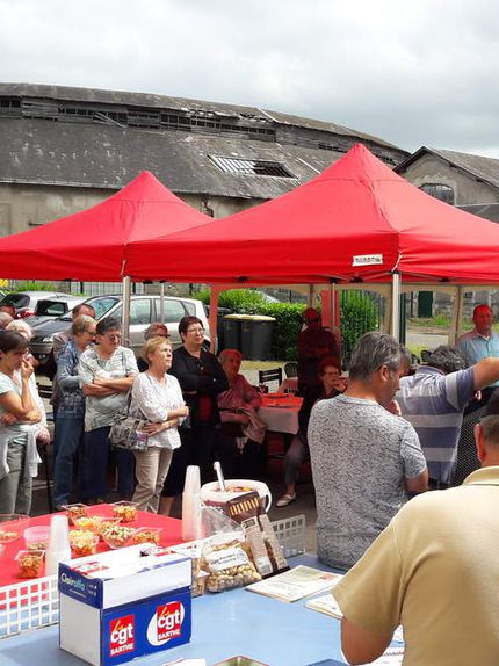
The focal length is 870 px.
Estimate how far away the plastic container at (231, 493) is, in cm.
385.5
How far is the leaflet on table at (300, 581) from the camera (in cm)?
355.1
